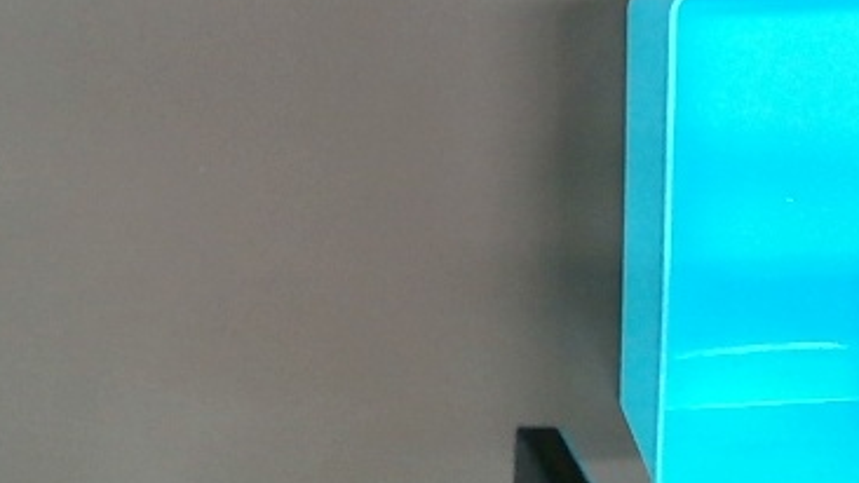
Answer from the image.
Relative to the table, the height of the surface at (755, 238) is 0.0 cm.
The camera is 58.3 cm above the table.
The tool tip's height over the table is 43.7 cm.
